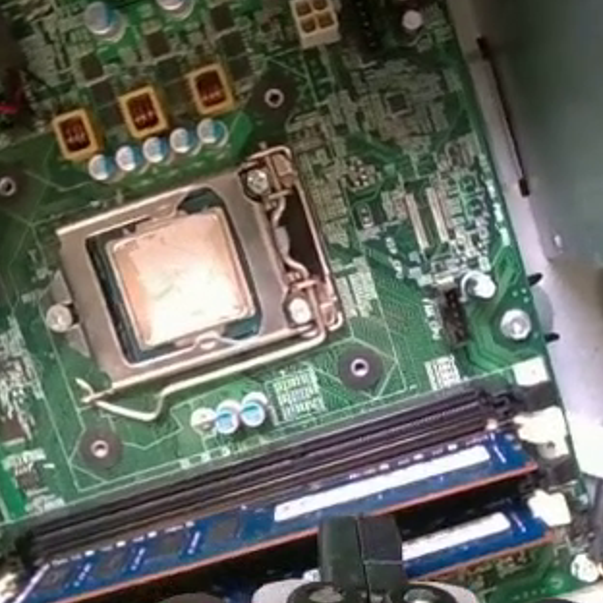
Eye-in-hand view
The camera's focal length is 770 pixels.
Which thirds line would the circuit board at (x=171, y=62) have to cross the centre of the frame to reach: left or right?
Right

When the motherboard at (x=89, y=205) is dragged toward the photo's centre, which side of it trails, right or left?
Left

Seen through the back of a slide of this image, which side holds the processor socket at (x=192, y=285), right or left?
Right

